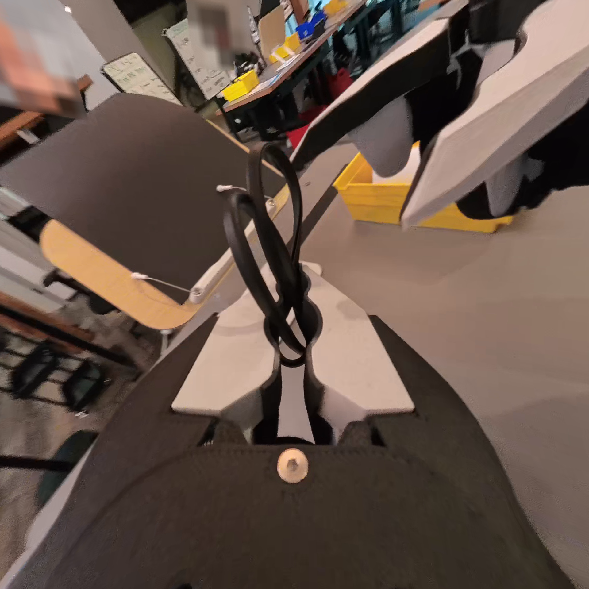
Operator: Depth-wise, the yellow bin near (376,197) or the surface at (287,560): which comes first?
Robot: surface at (287,560)
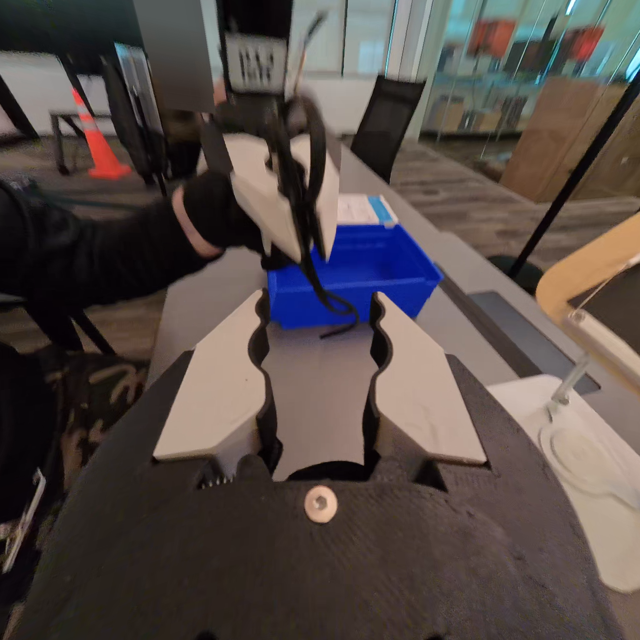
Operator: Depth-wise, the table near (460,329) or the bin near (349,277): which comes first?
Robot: table
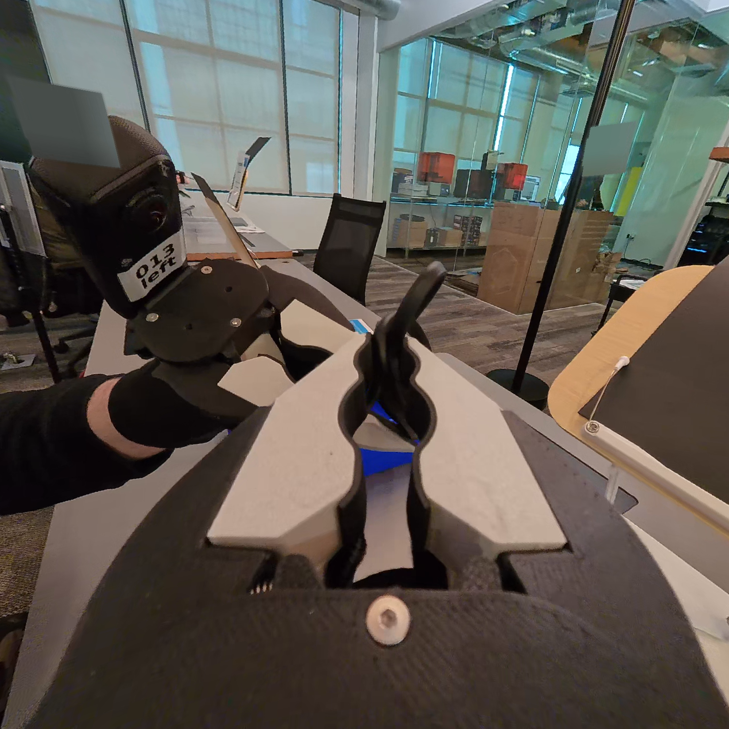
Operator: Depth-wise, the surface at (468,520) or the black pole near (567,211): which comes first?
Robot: surface at (468,520)
